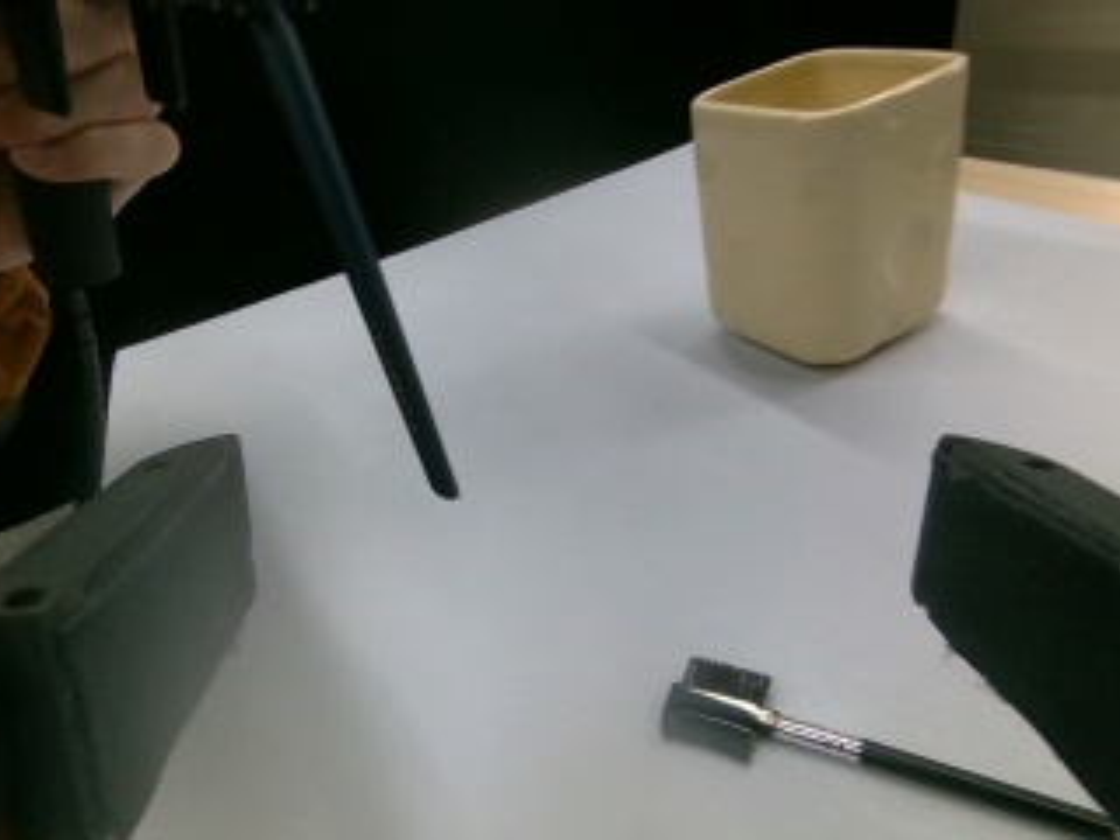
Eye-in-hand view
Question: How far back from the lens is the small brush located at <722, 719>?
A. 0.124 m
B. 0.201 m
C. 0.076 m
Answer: B

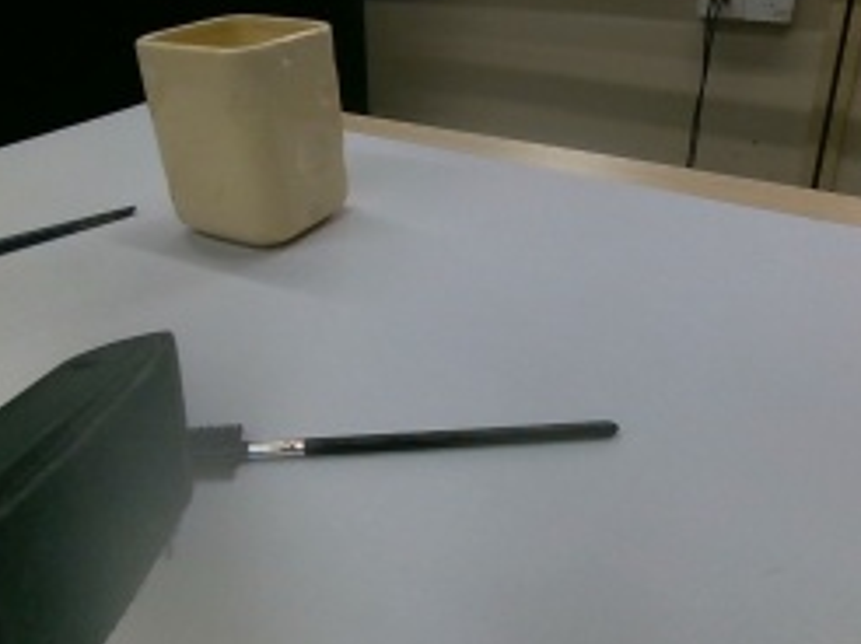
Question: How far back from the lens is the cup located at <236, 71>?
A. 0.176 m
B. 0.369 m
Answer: B

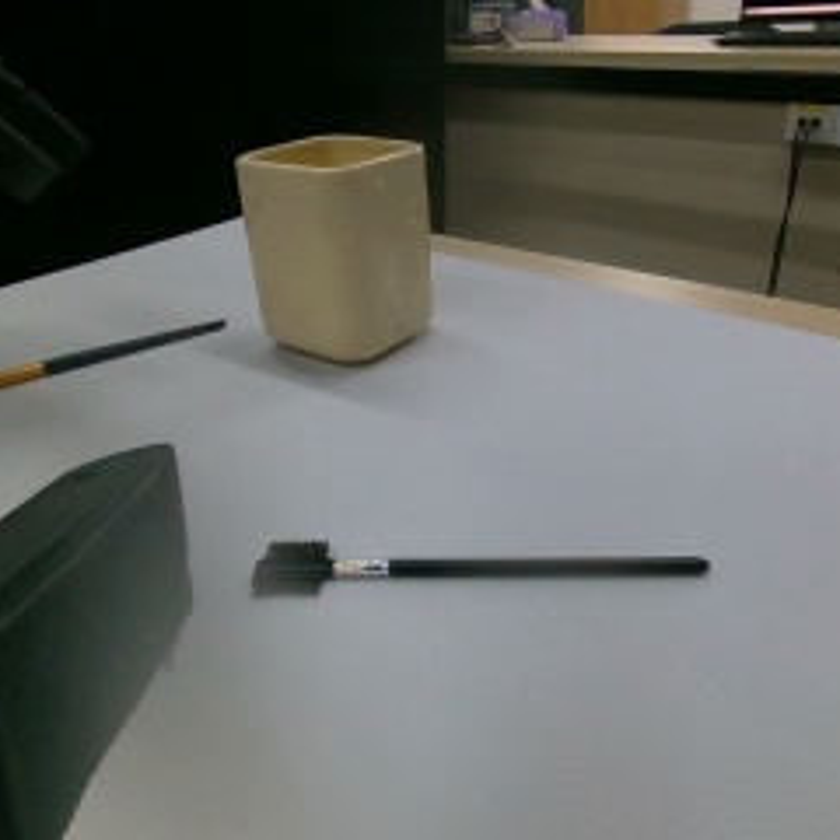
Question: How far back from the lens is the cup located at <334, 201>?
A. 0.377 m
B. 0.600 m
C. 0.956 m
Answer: A

